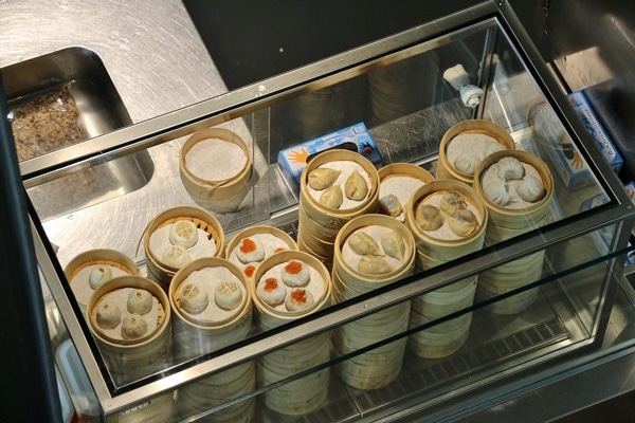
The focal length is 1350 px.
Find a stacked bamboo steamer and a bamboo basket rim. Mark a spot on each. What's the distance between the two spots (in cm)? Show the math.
Stacked bamboo steamer: at (437, 255), depth ≈ 260.7 cm
Bamboo basket rim: at (125, 284), depth ≈ 258.1 cm
Offset in the image plane ≈ 60.2 cm
Depth offset = 260.7 − 258.1 = 2.6 cm
Total distance = √(offset in the image plane² + depth offset²) = √(60.2² + 2.6²) = 60.3 cm
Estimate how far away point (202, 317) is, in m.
2.528
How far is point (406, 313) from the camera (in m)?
2.588
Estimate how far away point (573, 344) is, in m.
2.891
